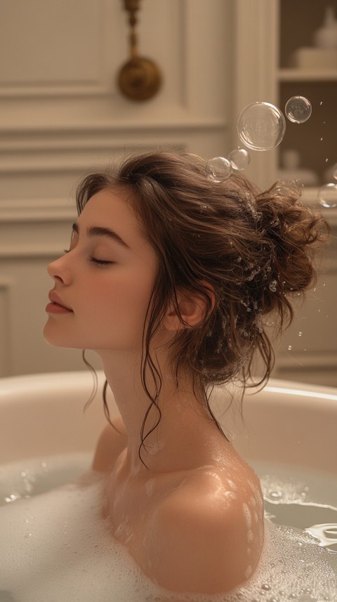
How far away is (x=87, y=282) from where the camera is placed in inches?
41.4

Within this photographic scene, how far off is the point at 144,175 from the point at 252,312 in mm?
262

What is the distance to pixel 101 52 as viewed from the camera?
8.30ft

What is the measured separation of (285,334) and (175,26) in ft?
4.88

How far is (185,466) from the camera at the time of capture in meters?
1.05

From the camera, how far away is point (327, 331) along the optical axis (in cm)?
269

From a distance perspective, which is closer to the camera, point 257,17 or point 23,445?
point 23,445

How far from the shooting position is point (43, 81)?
2539 millimetres

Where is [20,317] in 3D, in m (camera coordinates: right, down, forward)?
(-0.53, 0.06, 2.63)

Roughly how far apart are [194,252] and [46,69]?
173 cm

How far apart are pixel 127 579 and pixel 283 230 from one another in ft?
1.82

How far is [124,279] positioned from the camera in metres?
1.05

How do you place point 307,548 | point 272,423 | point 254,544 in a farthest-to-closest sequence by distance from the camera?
point 272,423, point 307,548, point 254,544

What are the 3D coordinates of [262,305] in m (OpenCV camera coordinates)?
(0.14, 0.01, 1.10)

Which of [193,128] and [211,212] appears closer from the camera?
[211,212]

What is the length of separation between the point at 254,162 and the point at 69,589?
181 centimetres

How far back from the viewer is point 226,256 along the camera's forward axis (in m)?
1.04

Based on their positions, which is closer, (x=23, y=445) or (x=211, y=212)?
(x=211, y=212)

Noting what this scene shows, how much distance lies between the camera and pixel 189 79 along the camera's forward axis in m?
2.56

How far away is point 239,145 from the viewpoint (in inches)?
102

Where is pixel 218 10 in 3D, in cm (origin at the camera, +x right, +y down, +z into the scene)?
(17, -101, 253)

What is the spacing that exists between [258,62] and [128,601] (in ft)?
6.50

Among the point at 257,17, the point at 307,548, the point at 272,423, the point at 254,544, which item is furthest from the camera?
the point at 257,17
